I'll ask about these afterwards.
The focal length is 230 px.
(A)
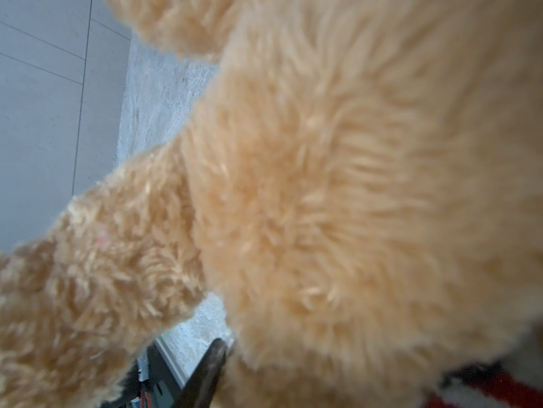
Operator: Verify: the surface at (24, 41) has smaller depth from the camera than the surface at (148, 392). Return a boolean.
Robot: false
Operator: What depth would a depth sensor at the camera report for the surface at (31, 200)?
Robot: ~390 mm
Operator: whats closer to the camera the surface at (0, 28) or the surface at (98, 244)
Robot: the surface at (98, 244)
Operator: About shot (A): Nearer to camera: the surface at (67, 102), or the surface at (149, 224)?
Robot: the surface at (149, 224)
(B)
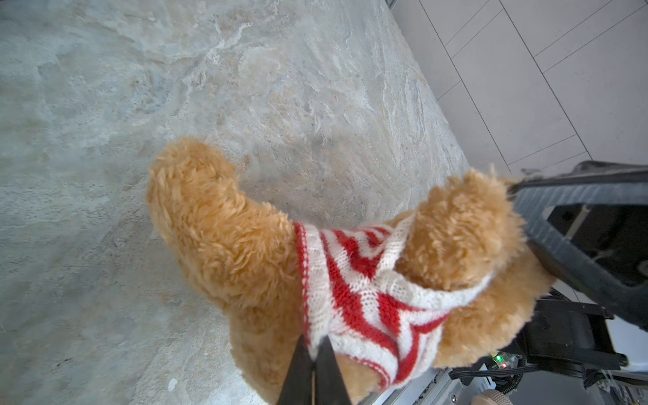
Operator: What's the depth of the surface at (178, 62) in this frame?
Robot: ~303 mm
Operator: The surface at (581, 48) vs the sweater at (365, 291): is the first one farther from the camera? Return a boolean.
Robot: true
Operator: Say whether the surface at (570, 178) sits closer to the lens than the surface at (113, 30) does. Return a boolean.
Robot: true
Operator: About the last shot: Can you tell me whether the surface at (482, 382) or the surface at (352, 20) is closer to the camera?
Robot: the surface at (482, 382)
